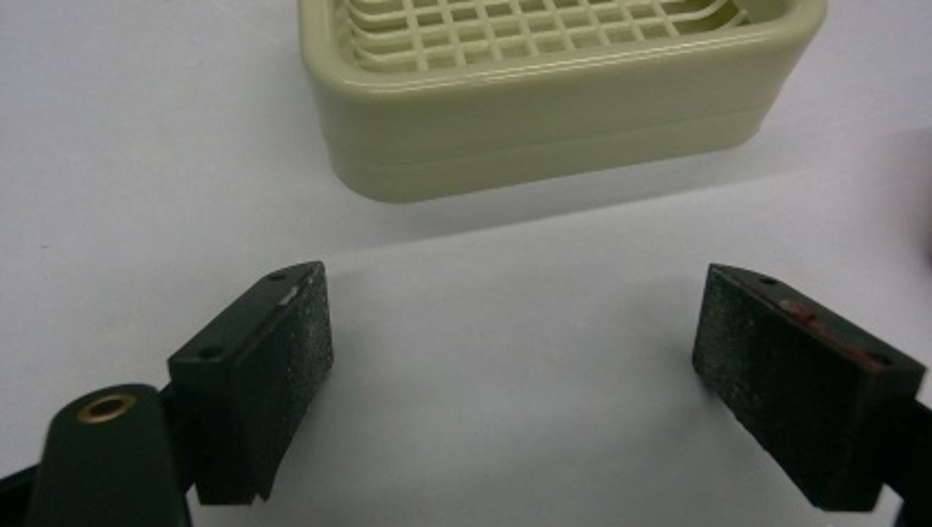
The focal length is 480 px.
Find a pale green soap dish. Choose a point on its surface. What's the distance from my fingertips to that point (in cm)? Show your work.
Where the fingertips would meet: at (509, 291), depth ≈ 11.2 cm
Pale green soap dish: at (550, 97), depth ≈ 10.3 cm
Ahead = object depth − fingertip depth = 10.3 − 11.2 = -0.9 cm
Right of the fingertips ≈ 0.8 cm
Down from the fingertips ≈ -4.2 cm
Straight-line distance = √(ahead² + right² + down²) = √((-0.9)² + 0.8² + (-4.2)²) = 4.4 cm
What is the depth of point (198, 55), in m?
0.147
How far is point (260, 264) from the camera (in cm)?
11.2
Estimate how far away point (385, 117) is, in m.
0.099
